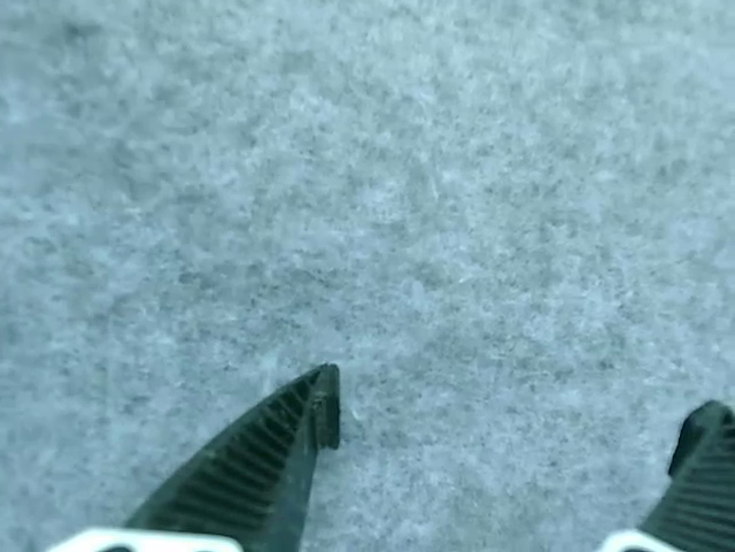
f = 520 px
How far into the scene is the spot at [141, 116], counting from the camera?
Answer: It's roughly 11.5 cm from the lens.
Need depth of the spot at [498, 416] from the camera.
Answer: Looks like 12.6 cm.
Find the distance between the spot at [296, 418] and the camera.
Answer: Maybe 9.9 cm.
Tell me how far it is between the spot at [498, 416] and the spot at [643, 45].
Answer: Estimated: 10.4 cm.
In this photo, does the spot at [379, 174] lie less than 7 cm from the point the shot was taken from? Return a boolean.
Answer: false
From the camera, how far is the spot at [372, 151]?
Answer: It's about 12.3 cm away.
